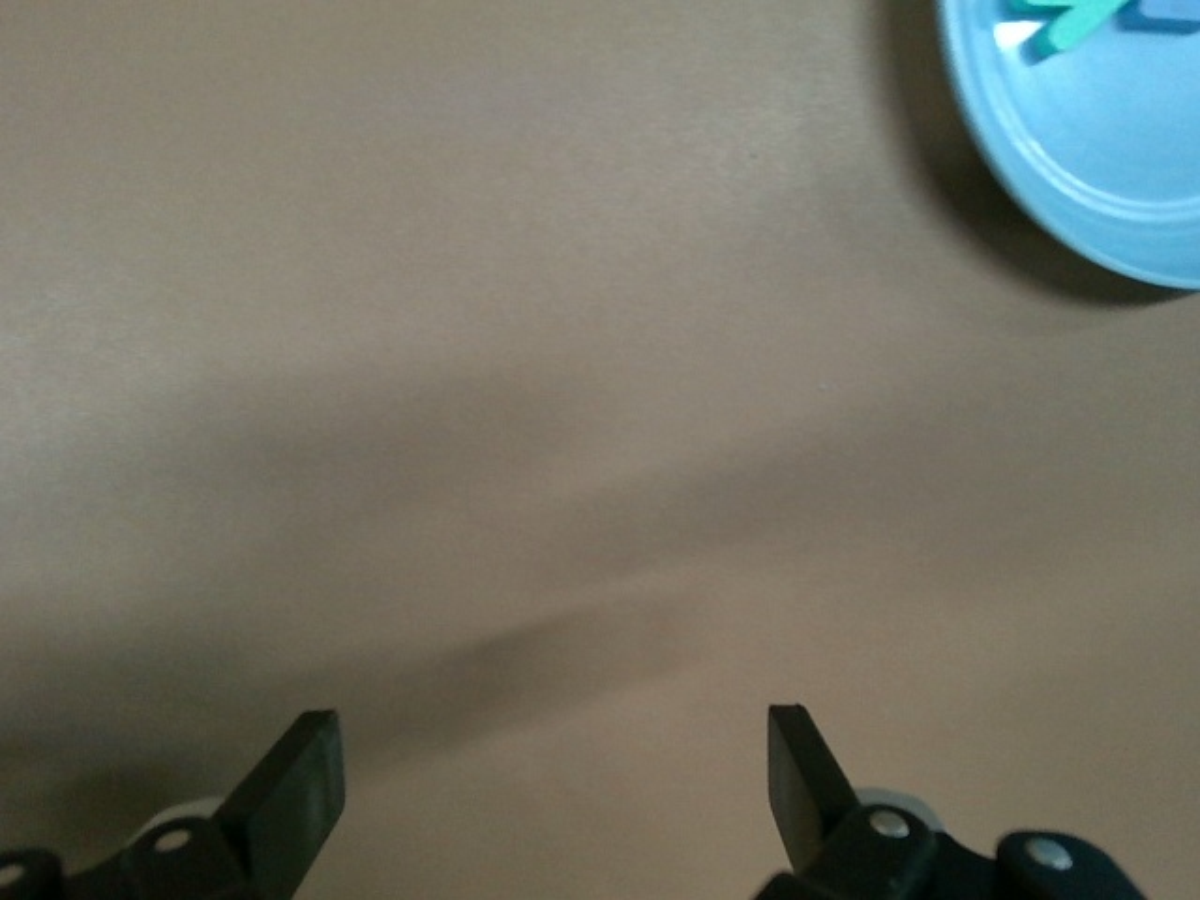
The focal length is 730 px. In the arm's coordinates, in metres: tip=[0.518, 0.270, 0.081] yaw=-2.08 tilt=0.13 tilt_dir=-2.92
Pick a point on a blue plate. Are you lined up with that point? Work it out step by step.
Blue plate: at (1084, 130)
Spot straight below the gripper: (548, 575)
Gap right in the image: about 0.174 m
Gap up in the image: about 0.143 m
Image right, in the arm's axes = (cos(yaw), sin(yaw)) = (cos(-2.08), sin(-2.08)) = (-0.487, -0.873)
Image up, in the arm's axes = (-sin(yaw), cos(yaw)) = (0.873, -0.487)
Move = gap right * image right + gap up * image up = 0.174 * (-0.487, -0.873) + 0.143 * (0.873, -0.487) = (0.040, -0.222) m
Target = tip + move = (0.518, 0.270) + (0.040, -0.222) = (0.558, 0.048) m
Distance to move = sqrt(0.040^2 + (-0.222)^2) = 0.226 m
Lined up (within 0.02 m)? 0.226 >= 0.02, so no
